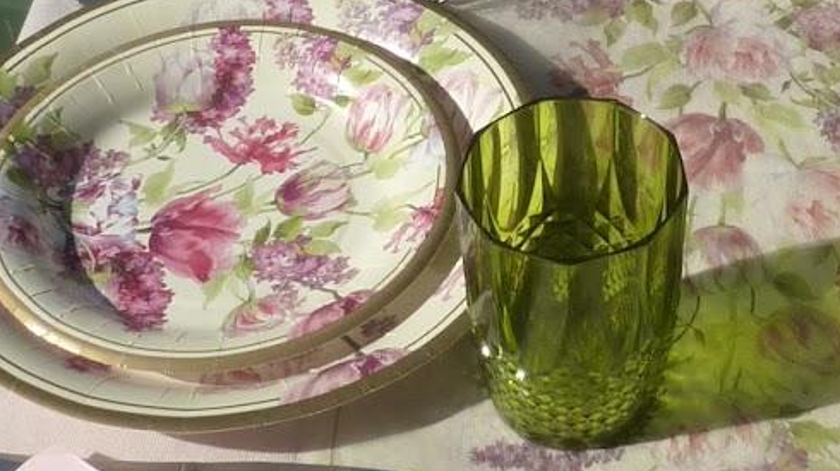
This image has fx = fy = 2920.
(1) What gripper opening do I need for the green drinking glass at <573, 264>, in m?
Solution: 0.08
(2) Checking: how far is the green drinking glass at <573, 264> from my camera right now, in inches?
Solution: 39
